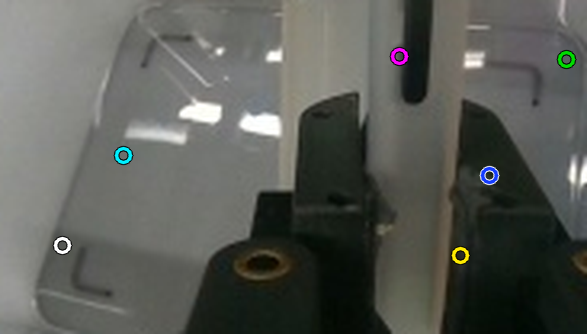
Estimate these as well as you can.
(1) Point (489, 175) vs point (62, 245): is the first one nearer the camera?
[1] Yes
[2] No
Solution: [1] Yes
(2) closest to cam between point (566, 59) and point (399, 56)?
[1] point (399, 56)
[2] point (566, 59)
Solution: [1] point (399, 56)
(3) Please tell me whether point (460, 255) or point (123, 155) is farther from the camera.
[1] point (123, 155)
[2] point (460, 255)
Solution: [1] point (123, 155)
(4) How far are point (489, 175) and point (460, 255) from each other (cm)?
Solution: 1.1 cm
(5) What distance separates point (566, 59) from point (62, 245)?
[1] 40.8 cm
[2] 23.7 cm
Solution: [2] 23.7 cm
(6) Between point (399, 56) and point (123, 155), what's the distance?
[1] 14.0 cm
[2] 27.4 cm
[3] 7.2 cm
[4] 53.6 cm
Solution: [2] 27.4 cm
